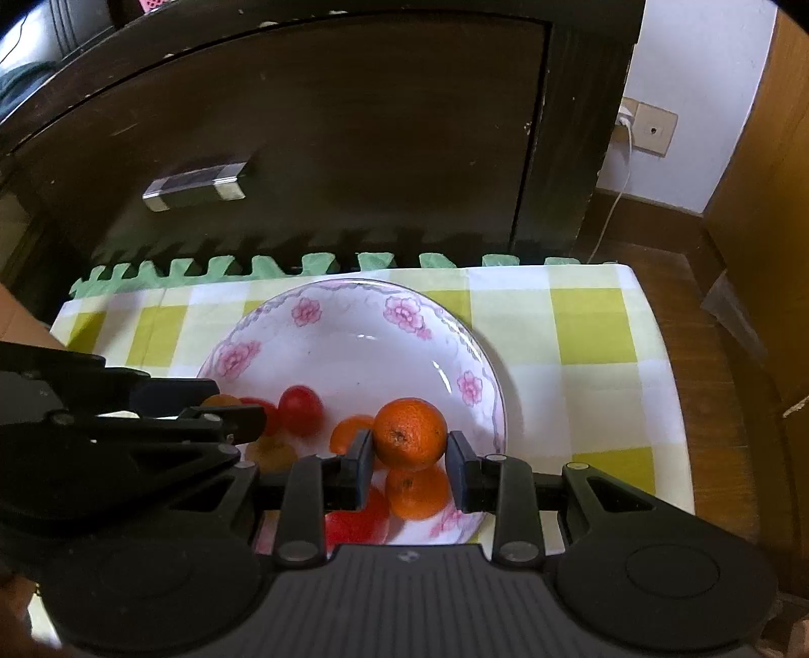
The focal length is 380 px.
Can you estimate how wide the orange at (408, 428) actually is? (in cm) Roughly is fine.
roughly 3cm

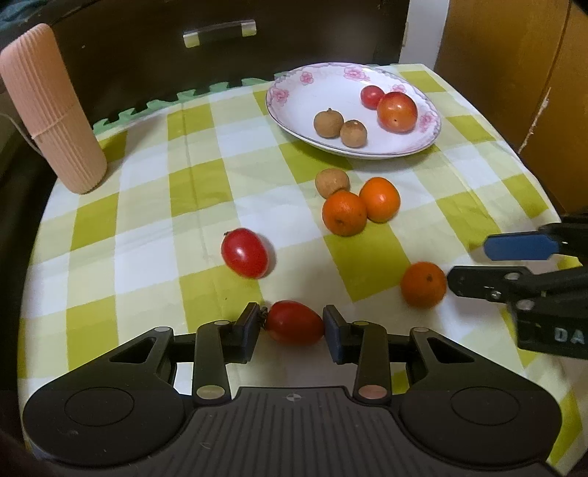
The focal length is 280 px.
Can you estimate how wide the cherry tomato at (243, 252) actually is? (in cm) Roughly is fine.
roughly 3cm

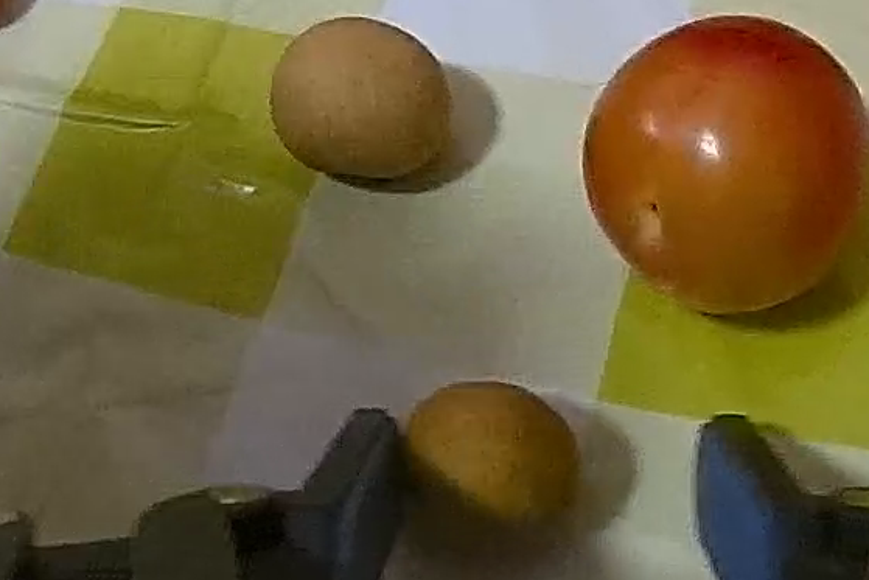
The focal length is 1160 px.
Can you estimate how wide the large red-orange tomato actually is? (in cm) Roughly is fine.
roughly 4cm

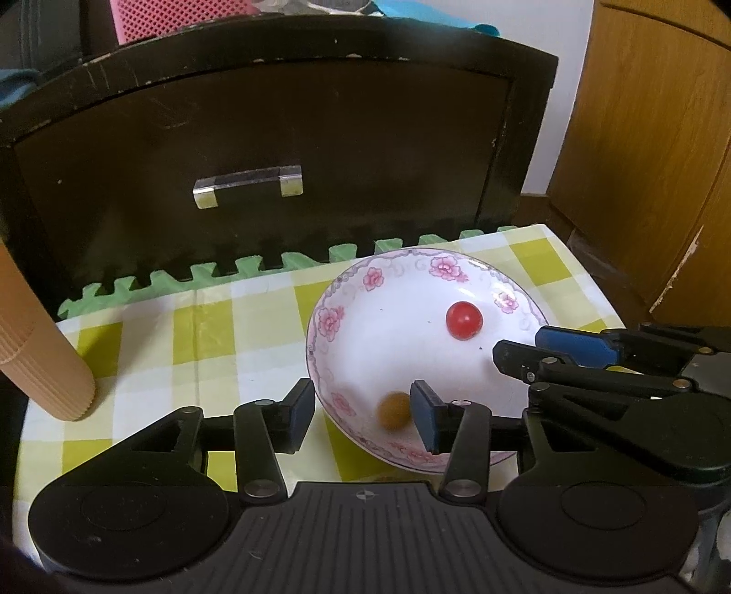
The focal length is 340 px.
Can you estimate how wide the red tomato actually is? (in cm) Roughly is fine.
roughly 3cm

